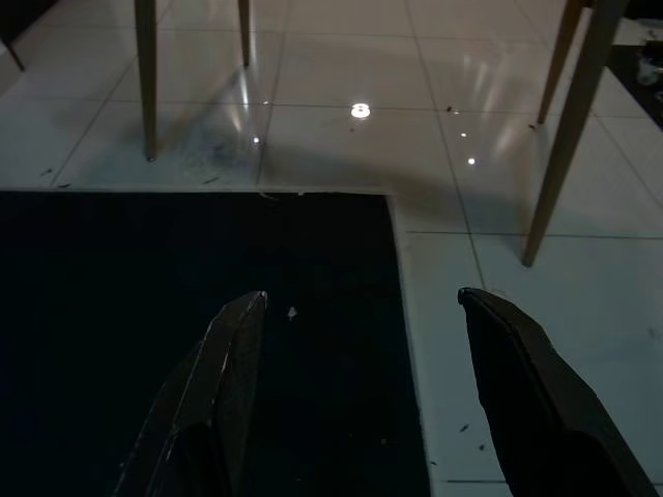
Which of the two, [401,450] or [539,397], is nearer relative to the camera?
[539,397]

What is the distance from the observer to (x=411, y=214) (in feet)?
3.498

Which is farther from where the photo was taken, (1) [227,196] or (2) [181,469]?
(1) [227,196]

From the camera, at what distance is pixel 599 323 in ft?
2.934

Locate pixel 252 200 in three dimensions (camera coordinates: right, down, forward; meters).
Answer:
(-0.204, -0.112, 1.080)

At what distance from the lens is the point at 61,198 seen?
3.522 feet

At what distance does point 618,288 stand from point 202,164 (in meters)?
1.086

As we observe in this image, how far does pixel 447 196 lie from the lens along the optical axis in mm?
1112

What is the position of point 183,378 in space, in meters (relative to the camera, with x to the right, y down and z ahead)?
(-0.027, 0.025, 0.077)

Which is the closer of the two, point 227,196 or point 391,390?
point 391,390

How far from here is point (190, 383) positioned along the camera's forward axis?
0.243ft

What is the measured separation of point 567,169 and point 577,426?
899 millimetres

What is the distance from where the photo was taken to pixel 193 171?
3.778ft

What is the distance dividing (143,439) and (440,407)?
807 mm

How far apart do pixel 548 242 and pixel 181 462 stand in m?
1.114

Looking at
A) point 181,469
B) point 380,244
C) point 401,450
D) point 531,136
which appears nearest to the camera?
point 181,469

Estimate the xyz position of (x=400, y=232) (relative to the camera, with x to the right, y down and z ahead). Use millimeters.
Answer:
(167, -28, 1028)

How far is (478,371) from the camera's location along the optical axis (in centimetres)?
9.7

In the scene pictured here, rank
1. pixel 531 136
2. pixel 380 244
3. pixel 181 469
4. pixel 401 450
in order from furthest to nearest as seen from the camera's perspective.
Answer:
pixel 531 136, pixel 380 244, pixel 401 450, pixel 181 469

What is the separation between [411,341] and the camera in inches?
33.87

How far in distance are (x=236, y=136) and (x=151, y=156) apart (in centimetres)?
24.6

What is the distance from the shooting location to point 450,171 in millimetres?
1171

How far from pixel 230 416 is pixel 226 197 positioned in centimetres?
105.2
